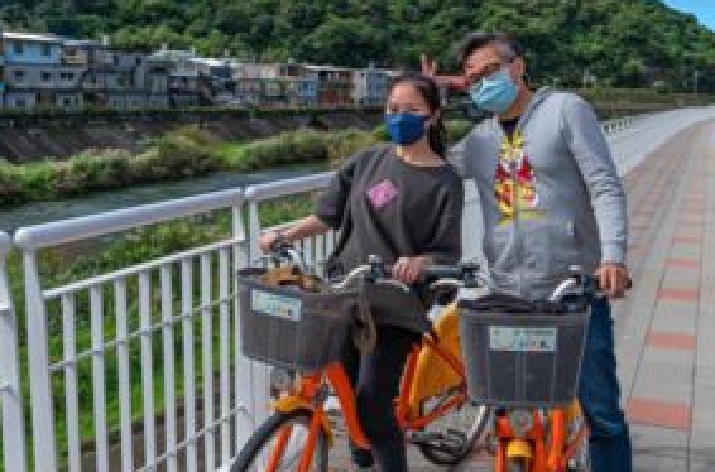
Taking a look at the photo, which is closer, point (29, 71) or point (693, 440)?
point (693, 440)

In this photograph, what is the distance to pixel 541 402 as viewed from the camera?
2227 millimetres

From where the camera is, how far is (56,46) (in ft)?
193

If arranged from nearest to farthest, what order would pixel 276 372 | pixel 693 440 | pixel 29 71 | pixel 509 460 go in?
pixel 509 460 < pixel 276 372 < pixel 693 440 < pixel 29 71

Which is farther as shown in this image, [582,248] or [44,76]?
[44,76]

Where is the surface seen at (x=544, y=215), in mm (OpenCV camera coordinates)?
(584, -63, 2731)

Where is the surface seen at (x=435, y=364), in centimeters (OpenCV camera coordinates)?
(29, 48, 322)

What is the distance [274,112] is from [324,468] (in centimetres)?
6213

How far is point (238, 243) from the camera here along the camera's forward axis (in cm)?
342

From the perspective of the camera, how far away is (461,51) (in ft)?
9.39

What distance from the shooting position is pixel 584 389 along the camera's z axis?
2854 mm

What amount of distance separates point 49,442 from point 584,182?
1754mm

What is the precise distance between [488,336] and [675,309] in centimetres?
496

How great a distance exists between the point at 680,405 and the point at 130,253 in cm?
809

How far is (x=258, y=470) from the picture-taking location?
8.71 ft

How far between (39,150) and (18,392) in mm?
44652

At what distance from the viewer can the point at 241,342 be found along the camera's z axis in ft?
8.66

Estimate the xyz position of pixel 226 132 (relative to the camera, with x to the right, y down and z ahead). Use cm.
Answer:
(-852, -671, 5698)

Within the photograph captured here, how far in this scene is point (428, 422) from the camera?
3284 mm

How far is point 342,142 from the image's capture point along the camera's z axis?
2073 inches

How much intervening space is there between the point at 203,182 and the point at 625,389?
3769cm

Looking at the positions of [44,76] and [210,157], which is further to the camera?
[44,76]

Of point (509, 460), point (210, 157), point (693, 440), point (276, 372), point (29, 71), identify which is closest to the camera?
point (509, 460)
